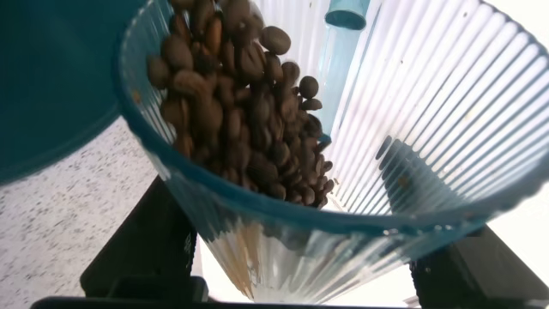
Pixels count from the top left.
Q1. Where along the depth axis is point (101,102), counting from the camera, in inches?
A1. 3.9 inches

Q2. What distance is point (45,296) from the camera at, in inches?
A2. 9.1 inches

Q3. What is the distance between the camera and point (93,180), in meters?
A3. 0.228 meters

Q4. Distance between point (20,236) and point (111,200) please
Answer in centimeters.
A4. 8.0 centimeters

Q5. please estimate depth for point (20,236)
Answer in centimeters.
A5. 18.5 centimeters

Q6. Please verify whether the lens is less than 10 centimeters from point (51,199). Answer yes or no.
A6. no

